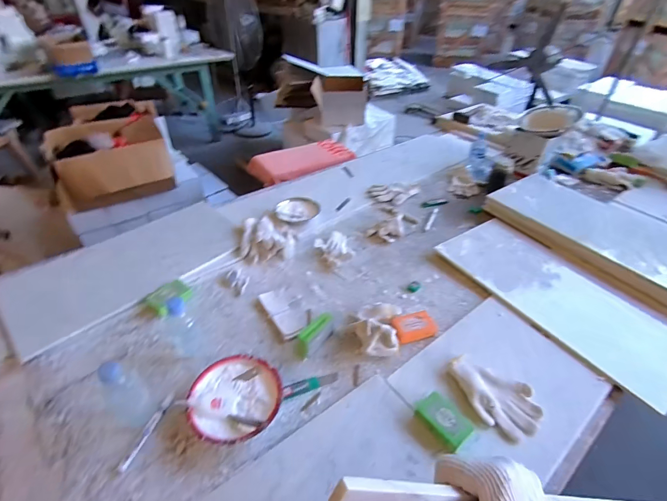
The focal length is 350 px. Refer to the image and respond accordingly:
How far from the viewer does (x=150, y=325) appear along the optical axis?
0.868 meters

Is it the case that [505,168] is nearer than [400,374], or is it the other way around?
[400,374]

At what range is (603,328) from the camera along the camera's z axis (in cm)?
92.2

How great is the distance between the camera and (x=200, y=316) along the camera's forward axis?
2.883 feet

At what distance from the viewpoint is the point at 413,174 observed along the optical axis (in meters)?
1.514

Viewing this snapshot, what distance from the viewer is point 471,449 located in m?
0.657

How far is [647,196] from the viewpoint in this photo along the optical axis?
5.034 feet

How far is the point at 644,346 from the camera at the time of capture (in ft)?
2.895

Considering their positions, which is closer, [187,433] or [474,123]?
[187,433]

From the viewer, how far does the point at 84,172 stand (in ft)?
5.330

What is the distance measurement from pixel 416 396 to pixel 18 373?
84.3cm

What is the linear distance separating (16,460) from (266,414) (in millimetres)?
447

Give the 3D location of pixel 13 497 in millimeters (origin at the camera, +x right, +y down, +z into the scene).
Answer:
(-537, 414, 595)

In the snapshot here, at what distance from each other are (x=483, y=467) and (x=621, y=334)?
0.871 meters

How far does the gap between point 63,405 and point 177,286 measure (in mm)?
328

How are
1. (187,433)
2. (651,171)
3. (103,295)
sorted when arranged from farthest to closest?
1. (651,171)
2. (103,295)
3. (187,433)

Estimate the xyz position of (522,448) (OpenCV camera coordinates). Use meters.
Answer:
(0.352, 0.368, 0.659)

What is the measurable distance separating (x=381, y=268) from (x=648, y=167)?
1.563 metres

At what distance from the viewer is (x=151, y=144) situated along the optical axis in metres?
1.785

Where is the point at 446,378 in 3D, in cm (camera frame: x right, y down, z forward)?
(24.0, 27.2, 75.5)

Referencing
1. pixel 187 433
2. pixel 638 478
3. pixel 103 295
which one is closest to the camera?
pixel 187 433

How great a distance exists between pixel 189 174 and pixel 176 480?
5.403ft

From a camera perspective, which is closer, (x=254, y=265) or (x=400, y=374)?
(x=400, y=374)
